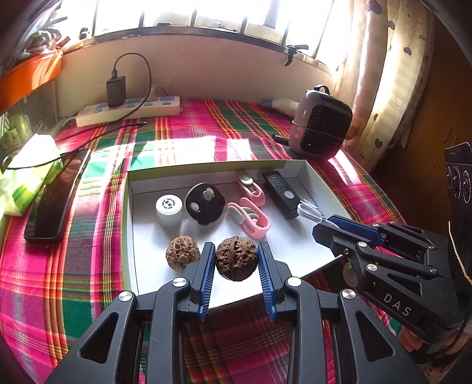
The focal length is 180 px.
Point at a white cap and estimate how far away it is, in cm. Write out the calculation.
Position in the image: (169, 204)
Endpoints: (169, 194), (169, 225)
Size in pixels = 225 - 194 = 31 px
True size: about 3.1 cm
Distance = focal length * true size / size in pixels = 180 * 3.1 / 31 = 18.0 cm
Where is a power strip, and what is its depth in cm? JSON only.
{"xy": [168, 105], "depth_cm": 33.2}
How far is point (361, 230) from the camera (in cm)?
13.0
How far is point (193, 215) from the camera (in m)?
0.173
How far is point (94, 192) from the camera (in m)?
0.179
